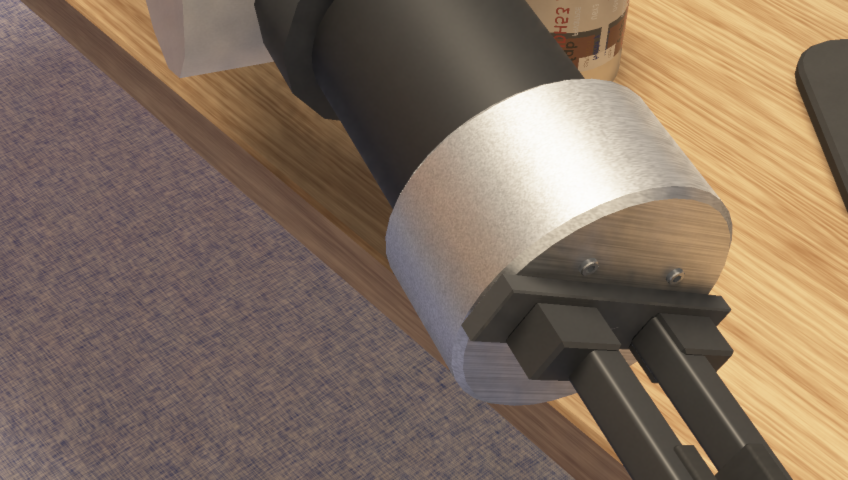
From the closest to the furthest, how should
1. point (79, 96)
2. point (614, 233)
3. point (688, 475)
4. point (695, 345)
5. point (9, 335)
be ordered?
point (688, 475) → point (614, 233) → point (695, 345) → point (9, 335) → point (79, 96)

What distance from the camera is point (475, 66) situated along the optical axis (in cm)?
37.1

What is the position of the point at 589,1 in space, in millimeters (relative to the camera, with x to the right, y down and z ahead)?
(68, -98, 587)

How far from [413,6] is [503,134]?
59mm

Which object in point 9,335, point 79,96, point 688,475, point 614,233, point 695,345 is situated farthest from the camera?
point 79,96

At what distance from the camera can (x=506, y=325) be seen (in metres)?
0.336

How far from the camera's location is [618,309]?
0.355 m

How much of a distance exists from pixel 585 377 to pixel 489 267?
34 mm

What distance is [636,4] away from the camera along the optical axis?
0.679 m

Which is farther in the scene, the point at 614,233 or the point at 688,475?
the point at 614,233

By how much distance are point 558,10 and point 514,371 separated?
0.844ft

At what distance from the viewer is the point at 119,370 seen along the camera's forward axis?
62.20 inches

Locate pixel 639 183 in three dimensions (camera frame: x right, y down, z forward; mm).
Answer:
(51, -13, 336)

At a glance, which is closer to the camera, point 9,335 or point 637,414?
point 637,414

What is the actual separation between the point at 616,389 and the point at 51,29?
73.25 inches

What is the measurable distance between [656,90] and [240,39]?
0.250 m

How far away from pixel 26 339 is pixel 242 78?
1068mm

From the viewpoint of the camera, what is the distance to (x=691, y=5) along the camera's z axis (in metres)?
0.680

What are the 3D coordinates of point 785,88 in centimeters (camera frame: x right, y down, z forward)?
(16.0, -6.7, 63.3)

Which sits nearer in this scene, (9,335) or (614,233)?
(614,233)

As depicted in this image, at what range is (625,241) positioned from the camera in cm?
34.4

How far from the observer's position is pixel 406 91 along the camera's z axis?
1.236ft

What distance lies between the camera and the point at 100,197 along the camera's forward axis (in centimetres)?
179.3
